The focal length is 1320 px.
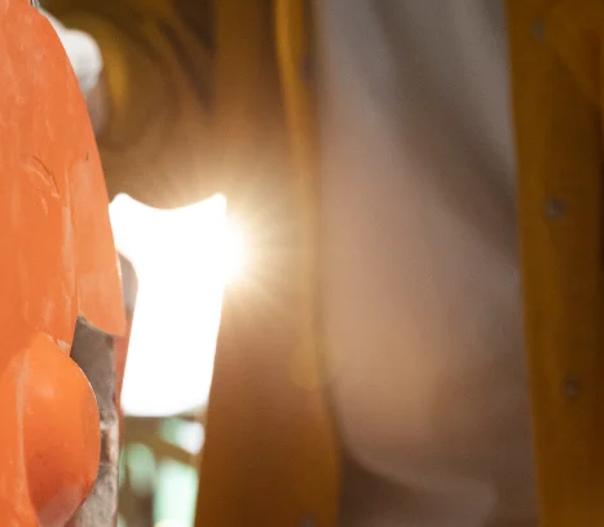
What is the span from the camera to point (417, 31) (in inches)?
50.0

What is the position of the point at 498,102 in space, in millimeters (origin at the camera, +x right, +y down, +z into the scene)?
(180, -148, 1219)

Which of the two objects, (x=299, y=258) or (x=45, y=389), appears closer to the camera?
(x=45, y=389)

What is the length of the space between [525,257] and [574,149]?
0.10 m

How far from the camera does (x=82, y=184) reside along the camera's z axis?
67 centimetres

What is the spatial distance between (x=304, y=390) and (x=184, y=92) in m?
0.33

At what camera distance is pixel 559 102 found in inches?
43.5

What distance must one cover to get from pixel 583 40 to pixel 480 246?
0.78 ft

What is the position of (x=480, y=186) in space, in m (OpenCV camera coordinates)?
(0.17, -0.07, 1.25)

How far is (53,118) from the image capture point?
0.62 m

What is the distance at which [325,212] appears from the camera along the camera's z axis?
128cm

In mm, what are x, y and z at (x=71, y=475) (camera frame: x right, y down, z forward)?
(-102, 94, 586)

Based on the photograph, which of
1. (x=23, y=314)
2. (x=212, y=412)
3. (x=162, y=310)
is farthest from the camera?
(x=162, y=310)

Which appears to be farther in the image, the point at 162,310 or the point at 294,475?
the point at 162,310

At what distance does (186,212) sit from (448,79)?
196 cm

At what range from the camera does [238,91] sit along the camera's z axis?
1306 millimetres

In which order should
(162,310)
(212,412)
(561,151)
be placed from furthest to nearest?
(162,310), (212,412), (561,151)

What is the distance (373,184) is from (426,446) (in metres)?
0.25

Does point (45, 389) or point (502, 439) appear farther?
point (502, 439)

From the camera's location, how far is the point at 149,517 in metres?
3.75

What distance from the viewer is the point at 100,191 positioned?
71 centimetres

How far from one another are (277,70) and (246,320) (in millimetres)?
256

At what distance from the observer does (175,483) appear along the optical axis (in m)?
4.82
